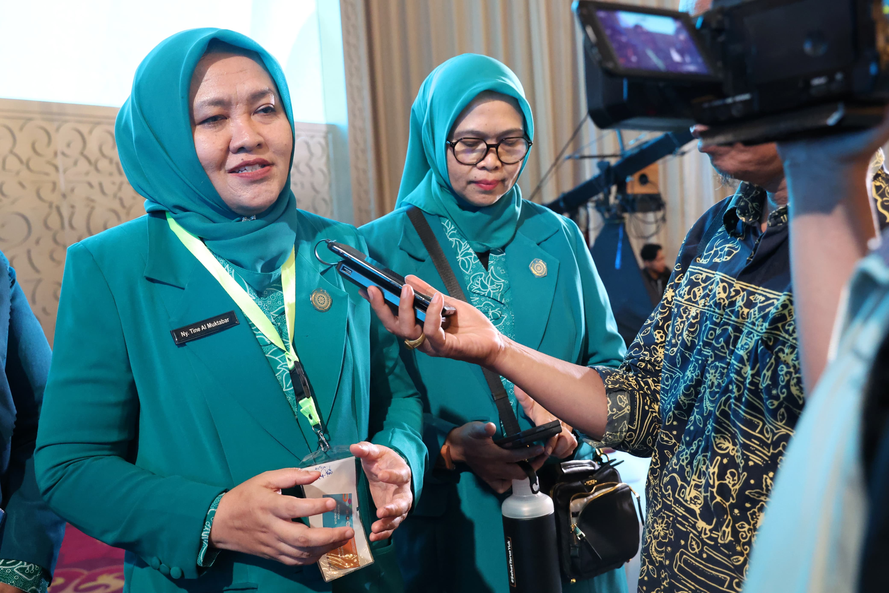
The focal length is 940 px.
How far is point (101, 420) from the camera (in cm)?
112.0
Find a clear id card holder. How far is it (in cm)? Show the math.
Location: (341, 514)
Endpoints: (331, 448), (348, 573)
Apparent size = sqrt((348 - 331)^2 + (573 - 448)^2) = 126 px
Actual size ≈ 15.0 cm
Distance = focal length * actual size / apparent size = 940 * 15.0 / 126 = 111.9 cm
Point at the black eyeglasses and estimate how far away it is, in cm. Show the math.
Location: (483, 149)
Endpoints: (451, 150), (530, 148)
Apparent size = sqrt((530 - 451)^2 + (150 - 148)^2) = 79 px
Actual size ≈ 13.7 cm
Distance = focal length * actual size / apparent size = 940 * 13.7 / 79 = 163.0 cm
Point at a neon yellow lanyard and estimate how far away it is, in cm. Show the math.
Location: (260, 315)
Endpoints: (168, 212), (326, 444)
Apparent size = sqrt((326 - 168)^2 + (444 - 212)^2) = 281 px
Actual size ≈ 36.0 cm
Distance = focal length * actual size / apparent size = 940 * 36.0 / 281 = 120.4 cm
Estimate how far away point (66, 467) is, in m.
1.108
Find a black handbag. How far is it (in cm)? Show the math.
Location: (592, 516)
Endpoints: (578, 460), (605, 572)
Apparent size = sqrt((605 - 578)^2 + (572 - 460)^2) = 115 px
Actual size ≈ 17.9 cm
Distance = focal length * actual size / apparent size = 940 * 17.9 / 115 = 146.3 cm
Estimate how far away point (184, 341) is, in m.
1.156
